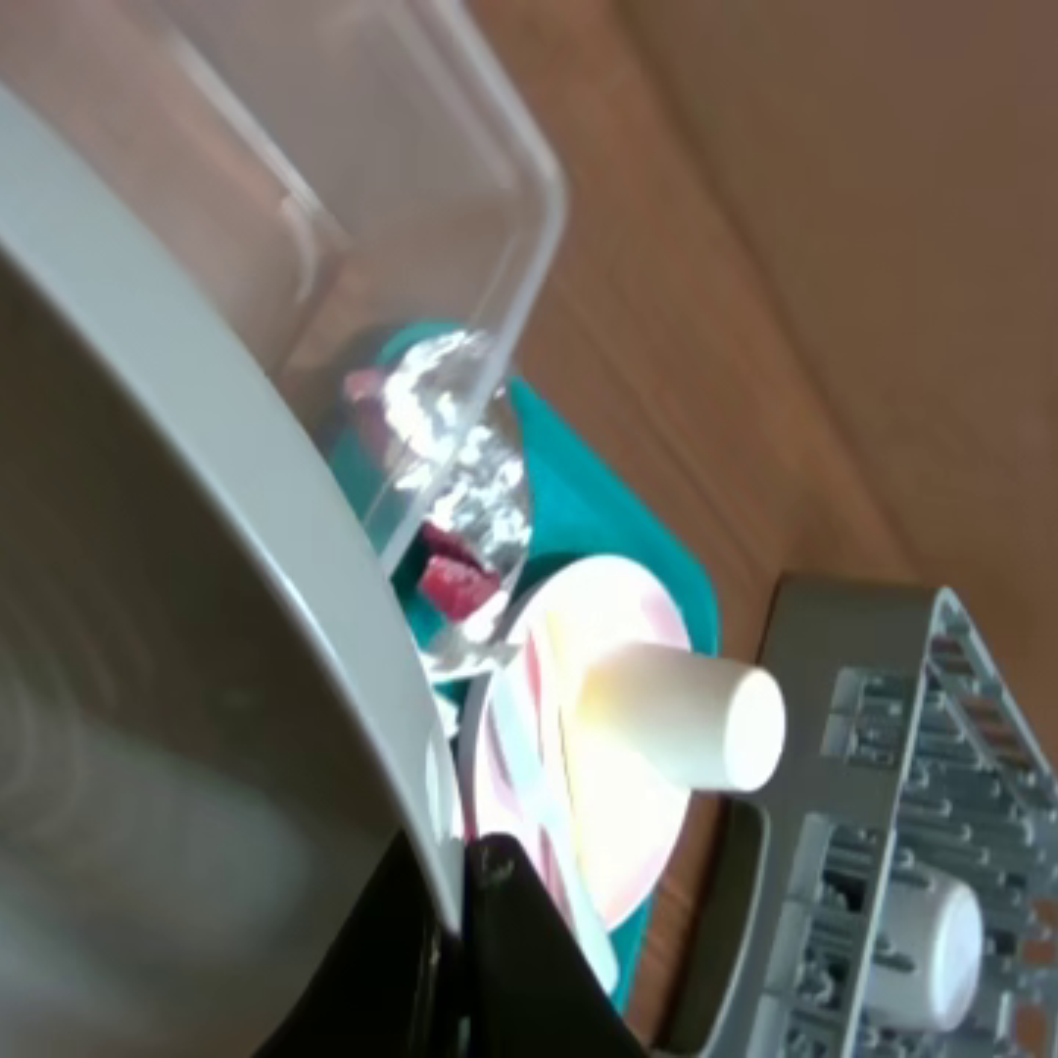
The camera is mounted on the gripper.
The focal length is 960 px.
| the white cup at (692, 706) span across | 59 mm |
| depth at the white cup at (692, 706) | 445 mm |
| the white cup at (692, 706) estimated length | 97 mm |
